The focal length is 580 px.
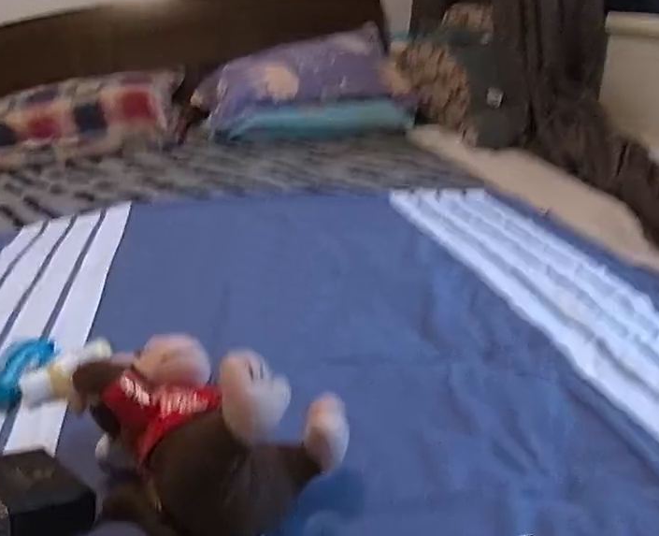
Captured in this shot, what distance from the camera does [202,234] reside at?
807 mm

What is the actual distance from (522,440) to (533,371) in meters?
0.11

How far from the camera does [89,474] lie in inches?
13.22

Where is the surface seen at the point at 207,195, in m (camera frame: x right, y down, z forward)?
(-0.220, -0.136, 1.042)

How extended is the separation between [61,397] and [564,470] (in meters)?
0.39

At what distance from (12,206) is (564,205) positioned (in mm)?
1139

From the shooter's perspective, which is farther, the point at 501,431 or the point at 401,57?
the point at 401,57

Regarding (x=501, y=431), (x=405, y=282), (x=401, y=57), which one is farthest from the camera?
(x=401, y=57)

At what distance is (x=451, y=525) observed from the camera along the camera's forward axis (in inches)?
11.97

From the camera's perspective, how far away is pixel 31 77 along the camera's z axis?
173.0cm

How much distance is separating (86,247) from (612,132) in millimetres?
1107

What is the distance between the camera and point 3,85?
67.40 inches

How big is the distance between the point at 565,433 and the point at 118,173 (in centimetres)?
117.8

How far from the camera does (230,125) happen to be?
157.7 centimetres

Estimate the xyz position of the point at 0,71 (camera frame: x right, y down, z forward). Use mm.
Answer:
(-1095, -745, 1700)

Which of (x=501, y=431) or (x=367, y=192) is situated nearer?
(x=501, y=431)

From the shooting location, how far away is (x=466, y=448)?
0.37 meters

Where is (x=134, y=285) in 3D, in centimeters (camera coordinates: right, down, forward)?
(-22.3, 1.6, 63.8)

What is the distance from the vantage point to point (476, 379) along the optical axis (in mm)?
467

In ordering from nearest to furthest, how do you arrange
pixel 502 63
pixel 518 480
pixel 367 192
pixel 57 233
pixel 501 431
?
1. pixel 518 480
2. pixel 501 431
3. pixel 57 233
4. pixel 367 192
5. pixel 502 63

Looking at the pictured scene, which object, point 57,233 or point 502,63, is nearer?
point 57,233

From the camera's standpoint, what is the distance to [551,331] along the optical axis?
1.842 feet

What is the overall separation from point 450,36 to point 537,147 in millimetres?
496
